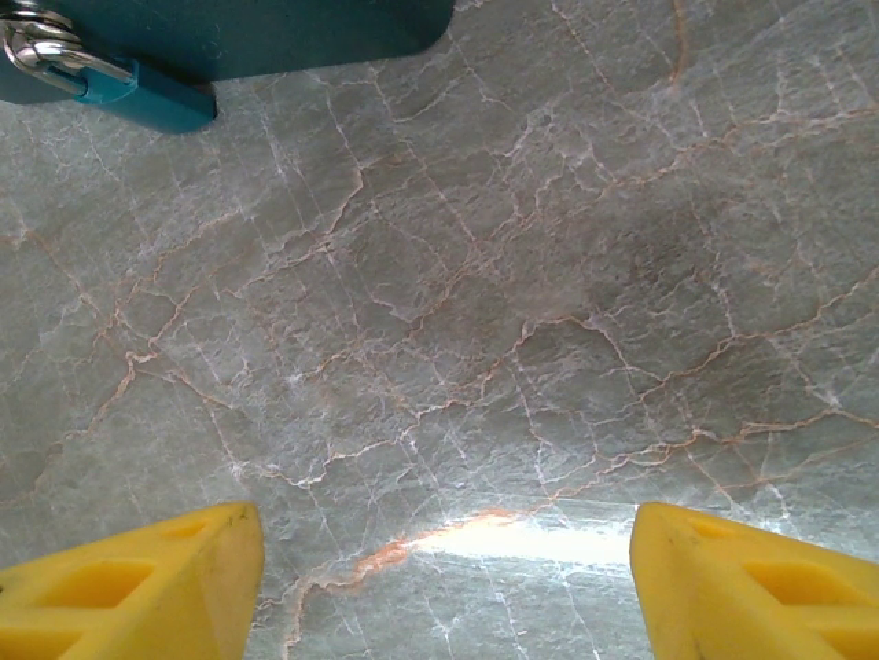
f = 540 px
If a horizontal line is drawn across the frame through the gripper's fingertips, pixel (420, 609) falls below it.
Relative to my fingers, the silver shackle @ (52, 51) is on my left.
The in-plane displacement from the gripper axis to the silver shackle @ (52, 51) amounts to 88 millimeters to the left and 75 millimeters up.
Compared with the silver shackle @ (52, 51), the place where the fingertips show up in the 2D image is lower.
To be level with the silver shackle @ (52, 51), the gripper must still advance 65 millimeters.
